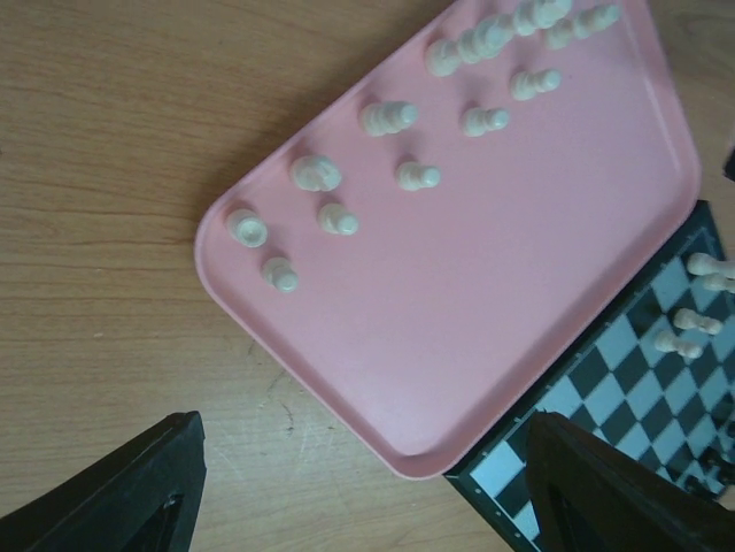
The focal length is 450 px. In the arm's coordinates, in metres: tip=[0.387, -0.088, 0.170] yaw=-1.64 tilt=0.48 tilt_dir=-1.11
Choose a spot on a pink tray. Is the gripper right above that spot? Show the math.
Pink tray: at (422, 321)
Going straight down, the gripper lands at: (246, 294)
Offset right in the picture ≈ 0.103 m
Offset up in the picture ≈ -0.026 m
Picture right, in the arm's axes = (cos(yaw), sin(yaw)) = (cos(-1.64), sin(-1.64)) = (-0.069, -0.998)
Picture up, in the arm's axes = (-sin(yaw), cos(yaw)) = (0.998, -0.069)
Move = offset right × picture right + offset up × picture up = 0.103 × (-0.069, -0.998) + (-0.026) × (0.998, -0.069) = (-0.033, -0.101) m
Target = tip + move = (0.387, -0.088) + (-0.033, -0.101) = (0.354, -0.189) m
Distance to move = √((-0.033)² + (-0.101)²) = 0.106 m
Lined up (within 0.02 m)? 0.106 ≥ 0.02, so no
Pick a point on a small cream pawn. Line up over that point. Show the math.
Small cream pawn: at (335, 219)
Going straight down, the gripper lands at: (246, 294)
Offset right in the picture ≈ 0.043 m
Offset up in the picture ≈ 0.038 m
Picture right, in the arm's axes = (cos(yaw), sin(yaw)) = (cos(-1.64), sin(-1.64)) = (-0.069, -0.998)
Picture up, in the arm's axes = (-sin(yaw), cos(yaw)) = (0.998, -0.069)
Move = offset right × picture right + offset up × picture up = 0.043 × (-0.069, -0.998) + 0.038 × (0.998, -0.069) = (0.035, -0.046) m
Target = tip + move = (0.387, -0.088) + (0.035, -0.046) = (0.422, -0.134) m
Distance to move = √(0.035² + (-0.046)²) = 0.058 m
Lined up already (within 0.02 m)? 0.058 ≥ 0.02, so no
